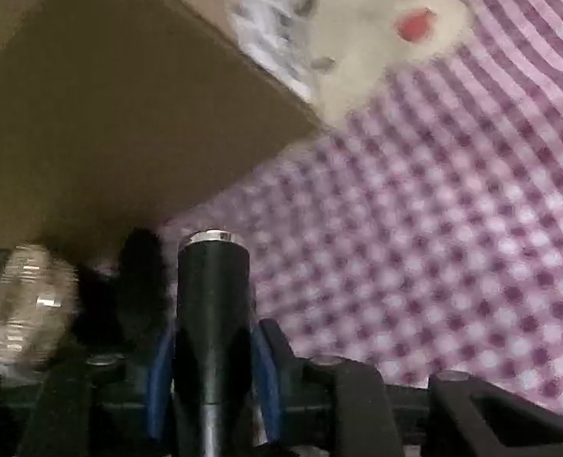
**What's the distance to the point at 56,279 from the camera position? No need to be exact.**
231 mm

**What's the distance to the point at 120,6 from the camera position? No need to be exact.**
169 mm

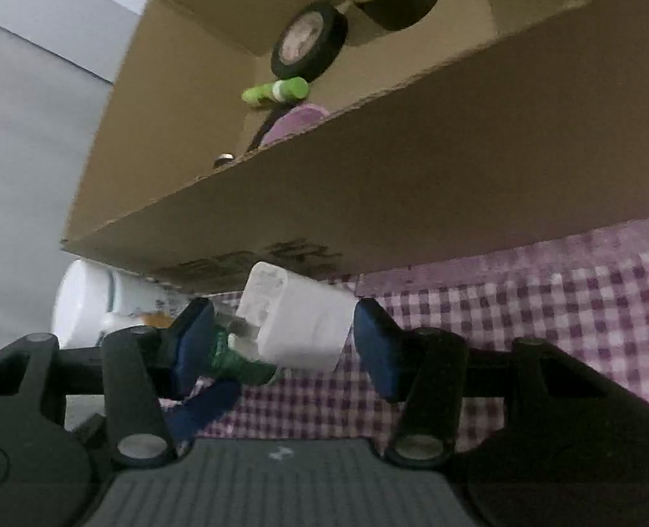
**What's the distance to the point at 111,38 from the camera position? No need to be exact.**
1001 mm

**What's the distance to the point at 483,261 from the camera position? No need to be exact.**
199 mm

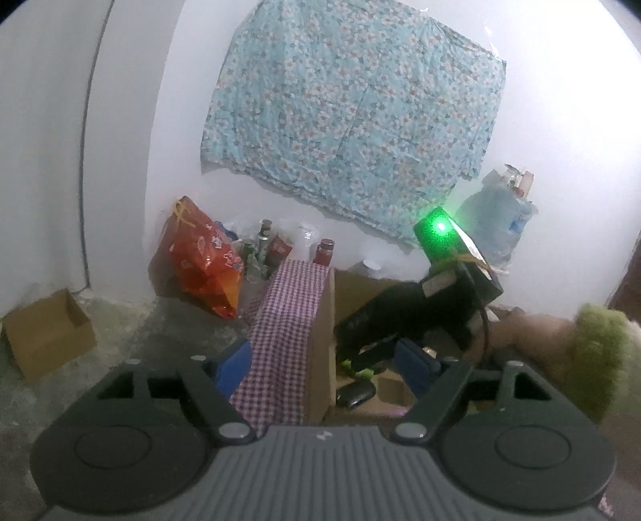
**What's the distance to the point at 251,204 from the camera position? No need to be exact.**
1433 mm

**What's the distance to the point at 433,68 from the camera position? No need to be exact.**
1115 mm

